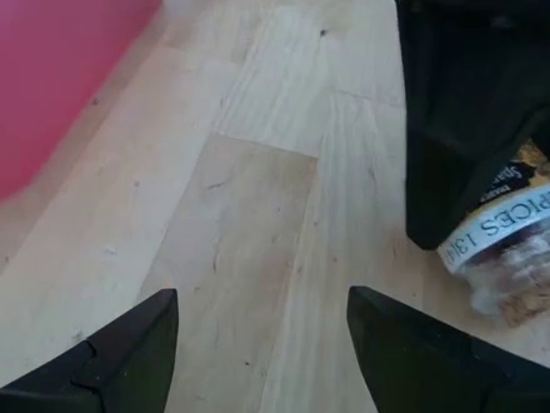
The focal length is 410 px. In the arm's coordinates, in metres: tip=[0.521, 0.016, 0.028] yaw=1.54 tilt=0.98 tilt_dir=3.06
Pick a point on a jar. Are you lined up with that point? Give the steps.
Jar: at (526, 250)
Where the gripper would land if it went straight down: (249, 334)
Error right in the picture ≈ 0.076 m
Error up in the picture ≈ 0.012 m
Picture right, in the arm's axes = (cos(yaw), sin(yaw)) = (cos(1.54), sin(1.54)) = (0.031, 1.000)
Picture up, in the arm's axes = (-sin(yaw), cos(yaw)) = (-1.000, 0.031)
Move = error right × picture right + error up × picture up = 0.076 × (0.031, 1.000) + 0.012 × (-1.000, 0.031) = (-0.010, 0.076) m
Target = tip + move = (0.521, 0.016) + (-0.010, 0.076) = (0.511, 0.092) m
Distance to move = √((-0.010)² + 0.076²) = 0.077 m
Lined up (within 0.02 m)? 0.077 ≥ 0.02, so no
